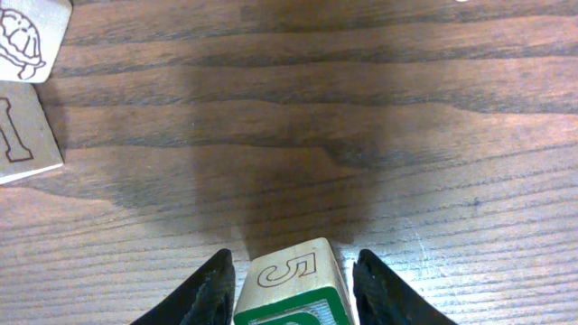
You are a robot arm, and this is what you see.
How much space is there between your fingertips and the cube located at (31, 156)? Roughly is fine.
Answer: About 9 cm.
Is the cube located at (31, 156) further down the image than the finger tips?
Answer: No.
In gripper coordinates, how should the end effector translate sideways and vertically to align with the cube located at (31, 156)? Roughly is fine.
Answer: Left: 8 cm and up: 3 cm.
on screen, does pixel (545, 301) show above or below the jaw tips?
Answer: Below.
